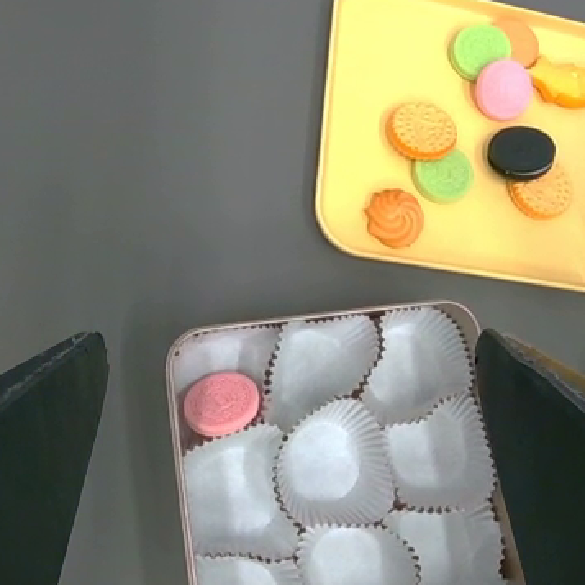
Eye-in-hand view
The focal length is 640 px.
Q1. which way does the pink cookie at (500,90) need to move to get to the yellow tray at (395,27)? left or right?
[a] left
[b] right
A1. a

Q2. Toward the green cookie at (482,43) in the image: is the orange cookie at (420,131) moved up or down?
[a] up
[b] down
A2. a

Q3. Is the orange cookie at (420,131) slimmer than 3 centimetres?
[a] No
[b] Yes
A3. a

Q4. Would you say the green cookie at (482,43) is narrower than 1 centimetre?
[a] No
[b] Yes
A4. a

Q5. The direction from the orange cookie at (420,131) to the yellow tray at (395,27) in the image: down or up?
[a] up
[b] down
A5. a

Q6. Which way, right or left, should the orange cookie at (420,131) be shifted to be centred horizontally in the image?
[a] right
[b] left
A6. b

